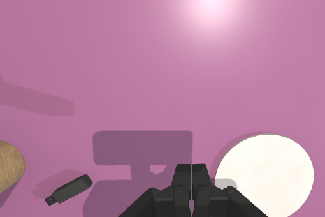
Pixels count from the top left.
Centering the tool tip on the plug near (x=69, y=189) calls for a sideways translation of 0.118m left.
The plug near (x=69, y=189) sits 0.235m from the camera.
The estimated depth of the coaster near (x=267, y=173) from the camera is 0.245m.
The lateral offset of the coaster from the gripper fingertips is 0.078m right.
